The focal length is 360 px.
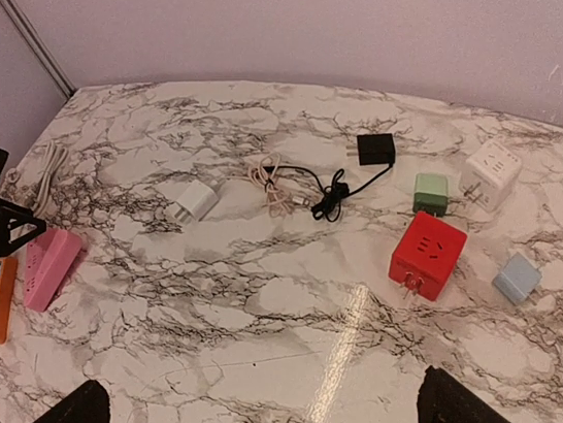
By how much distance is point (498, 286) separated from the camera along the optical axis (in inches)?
13.13

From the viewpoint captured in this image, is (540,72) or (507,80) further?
(507,80)

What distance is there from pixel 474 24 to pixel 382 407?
1.600ft

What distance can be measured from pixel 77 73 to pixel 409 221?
867 mm

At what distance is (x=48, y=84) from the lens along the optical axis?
78.9 cm

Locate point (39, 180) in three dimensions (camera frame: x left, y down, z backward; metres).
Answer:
(0.501, -0.070, -0.621)

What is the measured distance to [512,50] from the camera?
0.402m

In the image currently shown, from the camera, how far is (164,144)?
576 mm

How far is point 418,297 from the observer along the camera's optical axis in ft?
1.171

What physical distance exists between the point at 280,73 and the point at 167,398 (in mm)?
542

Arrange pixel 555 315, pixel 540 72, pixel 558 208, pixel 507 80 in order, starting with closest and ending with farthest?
pixel 555 315, pixel 558 208, pixel 540 72, pixel 507 80

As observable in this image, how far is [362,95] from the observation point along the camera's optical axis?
546 millimetres

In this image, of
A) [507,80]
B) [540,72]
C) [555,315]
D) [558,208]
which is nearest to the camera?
[555,315]

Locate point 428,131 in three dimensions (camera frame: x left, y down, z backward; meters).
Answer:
(-0.214, -0.116, -0.480)

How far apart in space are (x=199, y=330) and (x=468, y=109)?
1.629ft

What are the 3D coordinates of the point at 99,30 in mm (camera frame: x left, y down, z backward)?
(389, -400, -637)

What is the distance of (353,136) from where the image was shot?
500 mm

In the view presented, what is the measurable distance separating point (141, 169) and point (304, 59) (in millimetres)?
329

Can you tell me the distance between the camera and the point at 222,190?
0.492 metres

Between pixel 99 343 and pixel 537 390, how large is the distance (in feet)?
1.695

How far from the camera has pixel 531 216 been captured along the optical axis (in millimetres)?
376

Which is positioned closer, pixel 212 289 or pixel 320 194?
pixel 212 289

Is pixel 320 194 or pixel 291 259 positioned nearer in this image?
pixel 291 259
